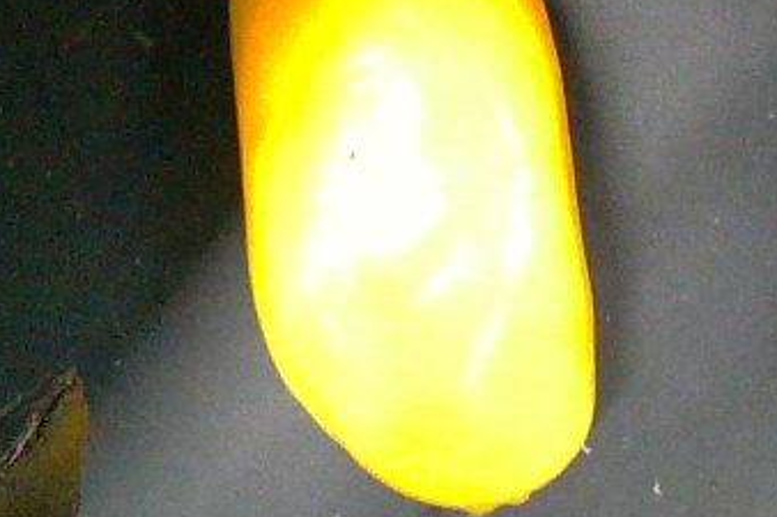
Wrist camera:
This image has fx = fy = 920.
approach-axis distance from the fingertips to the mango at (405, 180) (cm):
5.0
